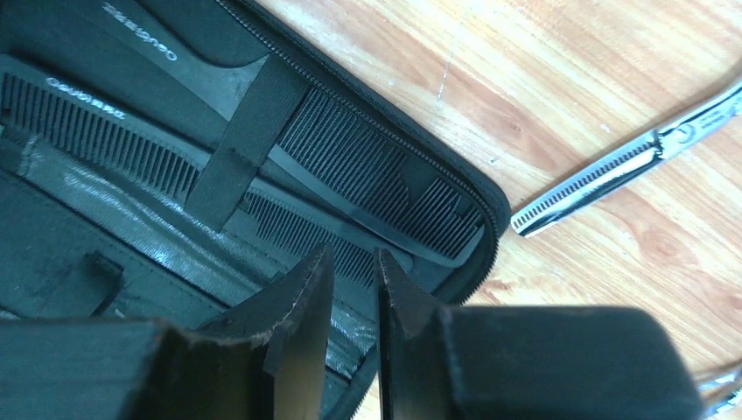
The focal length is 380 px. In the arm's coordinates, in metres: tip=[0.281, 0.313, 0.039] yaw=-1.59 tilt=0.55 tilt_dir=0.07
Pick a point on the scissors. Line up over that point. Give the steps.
Scissors: at (691, 126)
Spot straight below the gripper: (355, 238)
Offset right in the image ≈ 0.127 m
Offset up in the image ≈ 0.048 m
Image right, in the arm's axes = (cos(yaw), sin(yaw)) = (cos(-1.59), sin(-1.59)) = (-0.019, -1.000)
Image up, in the arm's axes = (-sin(yaw), cos(yaw)) = (1.000, -0.019)
Move = offset right × image right + offset up × image up = 0.127 × (-0.019, -1.000) + 0.048 × (1.000, -0.019) = (0.046, -0.128) m
New position = tip + move = (0.281, 0.313) + (0.046, -0.128) = (0.327, 0.185) m
Length of the move = √(0.046² + (-0.128)²) = 0.136 m
Lined up before the move (within 0.02 m)? 0.136 ≥ 0.02, so no
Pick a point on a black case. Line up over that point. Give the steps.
Black case: at (205, 153)
Spot straight below the gripper: (355, 238)
Offset right in the image ≈ -0.060 m
Offset up in the image ≈ 0.038 m
Image right, in the arm's axes = (cos(yaw), sin(yaw)) = (cos(-1.59), sin(-1.59)) = (-0.019, -1.000)
Image up, in the arm's axes = (-sin(yaw), cos(yaw)) = (1.000, -0.019)
Move = offset right × image right + offset up × image up = -0.060 × (-0.019, -1.000) + 0.038 × (1.000, -0.019) = (0.039, 0.059) m
New position = tip + move = (0.281, 0.313) + (0.039, 0.059) = (0.320, 0.372) m
Length of the move = √(0.039² + 0.059²) = 0.071 m
Lined up before the move (within 0.02 m)? 0.071 ≥ 0.02, so no
